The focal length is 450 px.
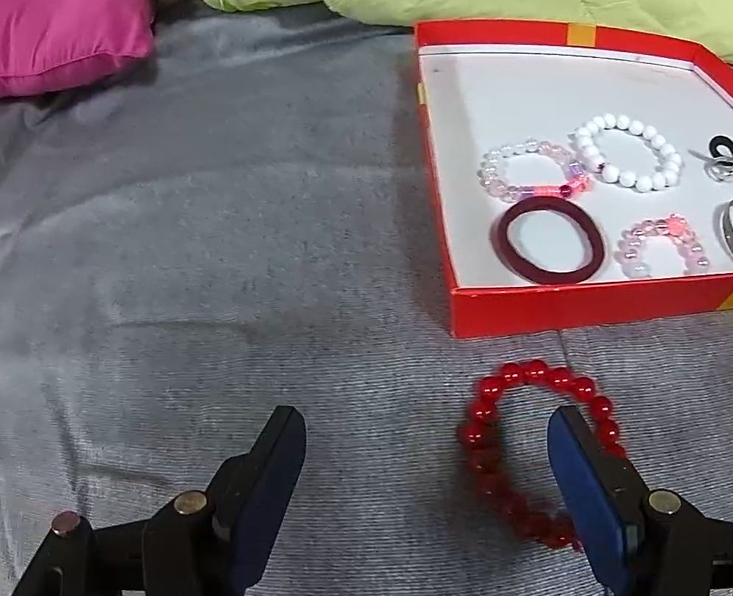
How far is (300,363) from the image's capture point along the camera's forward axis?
173 mm

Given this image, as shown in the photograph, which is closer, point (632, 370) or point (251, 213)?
point (632, 370)

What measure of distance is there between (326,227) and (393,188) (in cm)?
4.3

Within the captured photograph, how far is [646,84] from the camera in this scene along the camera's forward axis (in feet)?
0.887

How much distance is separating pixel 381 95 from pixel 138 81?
0.315 meters

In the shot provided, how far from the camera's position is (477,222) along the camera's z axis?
200mm

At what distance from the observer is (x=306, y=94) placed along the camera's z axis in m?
0.314

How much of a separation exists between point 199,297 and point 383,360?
95mm

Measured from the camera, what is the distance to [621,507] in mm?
68

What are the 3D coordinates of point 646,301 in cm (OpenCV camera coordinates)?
(10.5, 0.1, 14.8)

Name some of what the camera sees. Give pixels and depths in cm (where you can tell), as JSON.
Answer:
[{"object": "red bracelet", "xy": [533, 446]}, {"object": "bed", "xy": [202, 271], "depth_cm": 21.3}]

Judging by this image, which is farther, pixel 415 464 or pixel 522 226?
pixel 522 226

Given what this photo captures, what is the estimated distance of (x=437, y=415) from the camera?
15.3cm

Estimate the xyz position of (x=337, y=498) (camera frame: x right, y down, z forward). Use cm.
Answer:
(-1.1, 6.7, 14.1)

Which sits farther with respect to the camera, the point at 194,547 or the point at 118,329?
the point at 118,329

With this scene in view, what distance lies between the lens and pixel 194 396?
0.561ft

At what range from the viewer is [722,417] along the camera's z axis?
130mm

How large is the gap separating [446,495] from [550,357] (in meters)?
0.065
